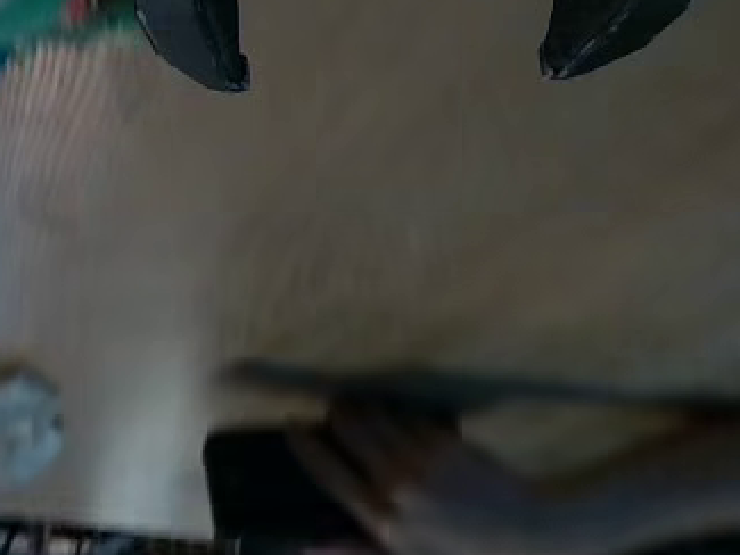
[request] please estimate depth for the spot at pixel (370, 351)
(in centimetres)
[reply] 50.8 cm
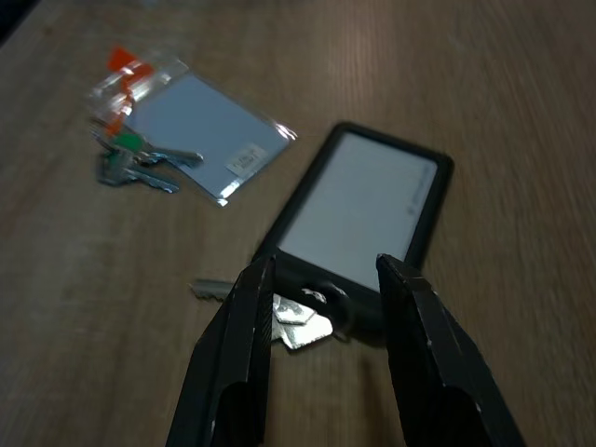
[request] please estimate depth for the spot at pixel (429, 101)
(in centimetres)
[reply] 23.0 cm
